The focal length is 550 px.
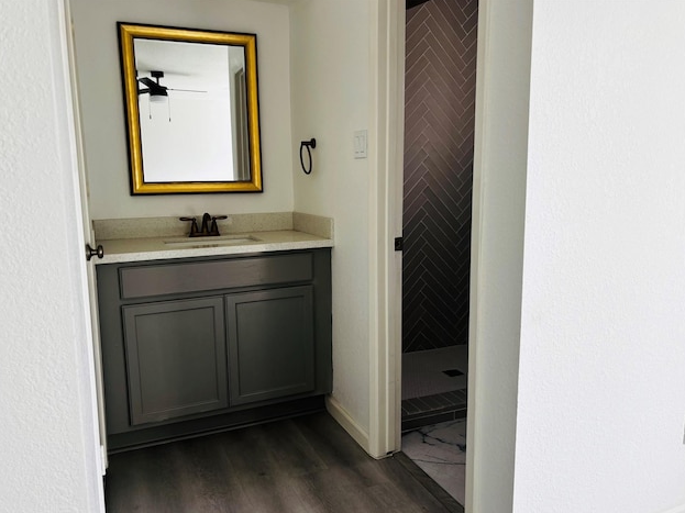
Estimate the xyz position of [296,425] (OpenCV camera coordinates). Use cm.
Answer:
(-22, 82, 268)

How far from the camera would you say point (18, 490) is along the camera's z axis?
100 centimetres

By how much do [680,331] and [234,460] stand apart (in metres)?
1.76

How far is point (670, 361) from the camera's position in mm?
1738

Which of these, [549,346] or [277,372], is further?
[277,372]

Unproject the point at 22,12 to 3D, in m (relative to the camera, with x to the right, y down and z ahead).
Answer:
(-0.53, -0.40, 0.91)

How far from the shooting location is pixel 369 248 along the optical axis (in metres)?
2.25

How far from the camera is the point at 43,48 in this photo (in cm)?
93

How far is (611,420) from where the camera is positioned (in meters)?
1.66

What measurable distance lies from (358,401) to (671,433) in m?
1.21

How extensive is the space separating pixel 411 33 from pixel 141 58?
5.02 feet

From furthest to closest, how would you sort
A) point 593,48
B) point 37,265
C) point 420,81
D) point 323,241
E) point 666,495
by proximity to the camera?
point 420,81 → point 323,241 → point 666,495 → point 593,48 → point 37,265

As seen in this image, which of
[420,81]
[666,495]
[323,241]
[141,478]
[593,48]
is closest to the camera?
[593,48]

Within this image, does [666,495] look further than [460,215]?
No

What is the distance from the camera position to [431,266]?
11.7 feet

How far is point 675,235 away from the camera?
5.48 ft

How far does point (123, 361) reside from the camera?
2.36 meters

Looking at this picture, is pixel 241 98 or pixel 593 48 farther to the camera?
pixel 241 98

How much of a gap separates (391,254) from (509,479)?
954mm

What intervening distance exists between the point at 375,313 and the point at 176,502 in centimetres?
104

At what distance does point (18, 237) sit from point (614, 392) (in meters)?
1.59

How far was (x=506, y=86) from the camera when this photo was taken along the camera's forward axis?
145 centimetres

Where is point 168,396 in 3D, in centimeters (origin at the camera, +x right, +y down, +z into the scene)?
(-77, 62, 246)
